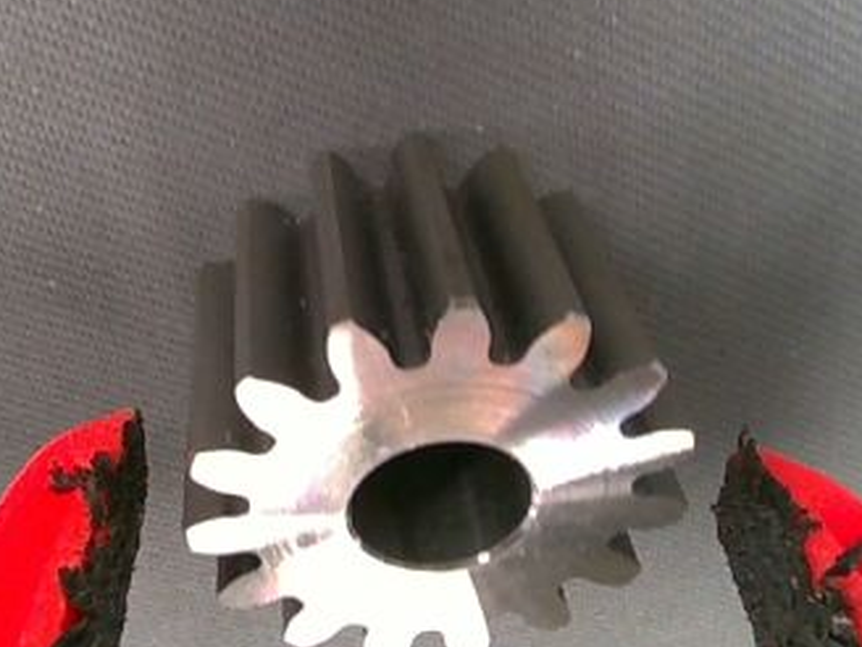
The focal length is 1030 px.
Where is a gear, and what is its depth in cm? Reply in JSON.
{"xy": [429, 380], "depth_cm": 7.6}
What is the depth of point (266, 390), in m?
0.075
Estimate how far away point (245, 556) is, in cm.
8.7
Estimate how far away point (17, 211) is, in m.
0.095
